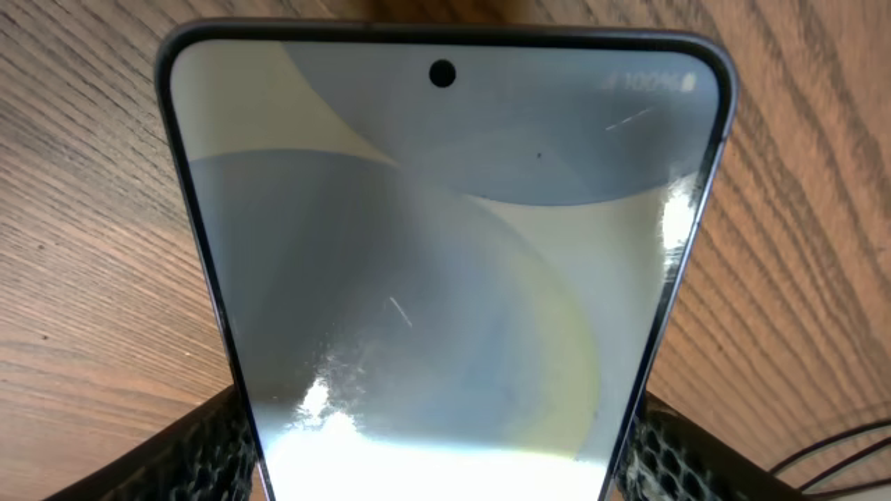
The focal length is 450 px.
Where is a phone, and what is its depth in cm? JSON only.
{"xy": [447, 174], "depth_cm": 6.2}
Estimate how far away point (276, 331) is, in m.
0.075
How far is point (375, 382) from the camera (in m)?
0.081
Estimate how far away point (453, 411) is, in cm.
8.4
